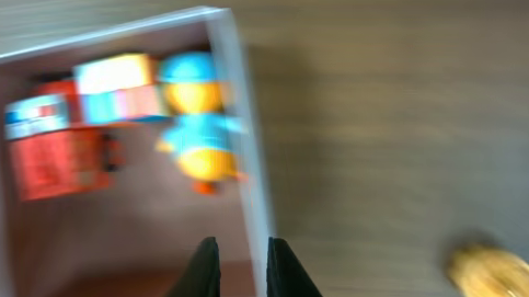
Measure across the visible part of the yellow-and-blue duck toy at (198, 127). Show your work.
Actual span: about 12.1 cm
Edges: (197, 191), (200, 51)
Span in pixels = sqrt((200 - 197)^2 + (191 - 51)^2) = 140 px
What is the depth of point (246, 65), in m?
0.31
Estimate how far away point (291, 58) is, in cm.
30.7
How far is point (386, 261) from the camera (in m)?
0.29
